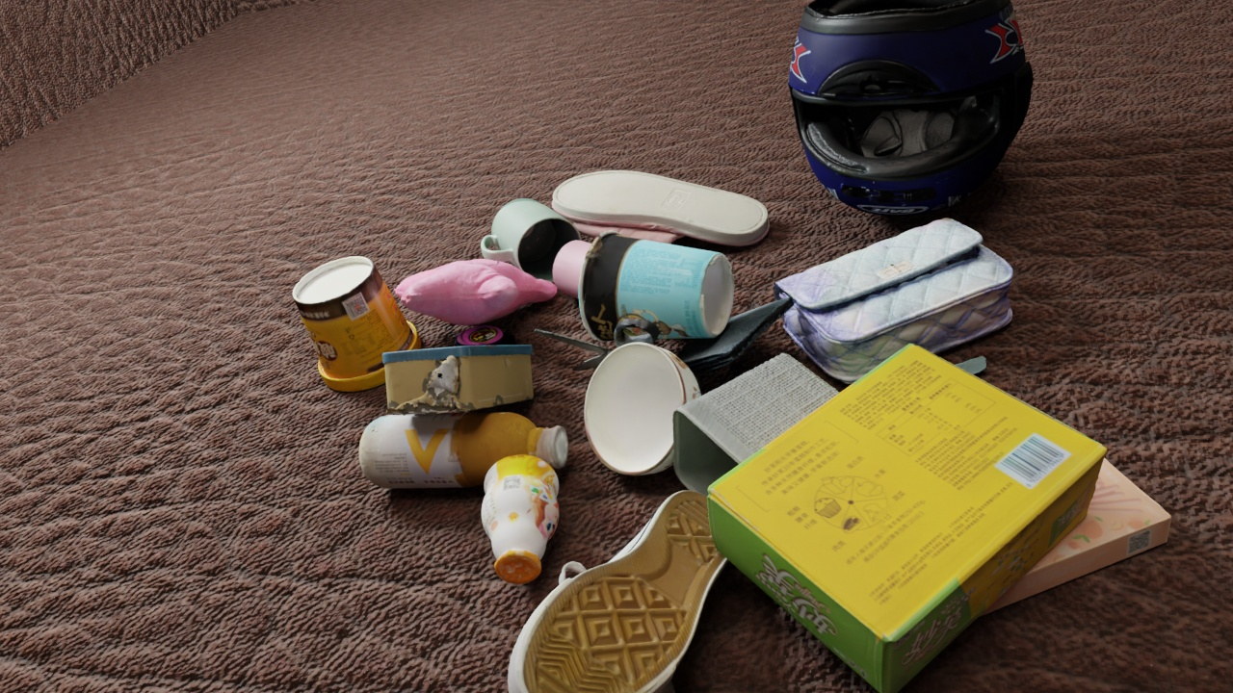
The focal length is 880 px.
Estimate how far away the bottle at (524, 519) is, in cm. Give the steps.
Edge pixels: (519, 454), (519, 584)
Actual span ≈ 10.5 cm
Apparent span = 584 - 454 = 130 px
Depth = focal length * actual span / apparent span = 880 * 10.5 / 130 = 71.1 cm
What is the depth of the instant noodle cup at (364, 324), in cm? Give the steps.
Edge pixels: (311, 270), (384, 382)
Actual span ≈ 15.0 cm
Apparent span = sqrt((384 - 311)^2 + (382 - 270)^2) = 134 px
Depth = focal length * actual span / apparent span = 880 * 15.0 / 134 = 98.5 cm
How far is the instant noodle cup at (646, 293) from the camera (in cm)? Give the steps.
Edge pixels: (578, 286), (734, 286)
Actual span ≈ 14.7 cm
Apparent span = 734 - 578 = 156 px
Depth = focal length * actual span / apparent span = 880 * 14.7 / 156 = 82.9 cm
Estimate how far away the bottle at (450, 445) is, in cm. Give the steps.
Edge pixels: (358, 453), (568, 448)
Actual span ≈ 18.9 cm
Apparent span = sqrt((568 - 358)^2 + (453 - 448)^2) = 210 px
Depth = focal length * actual span / apparent span = 880 * 18.9 / 210 = 79.2 cm
